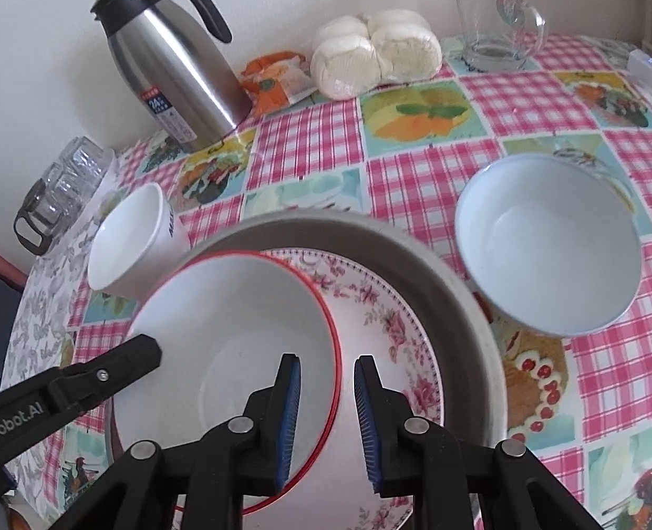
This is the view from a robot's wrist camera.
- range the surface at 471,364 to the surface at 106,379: 157 mm
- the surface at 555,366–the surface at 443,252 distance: 108 mm
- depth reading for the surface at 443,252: 212 mm
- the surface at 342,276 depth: 172 mm
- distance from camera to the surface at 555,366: 150 mm
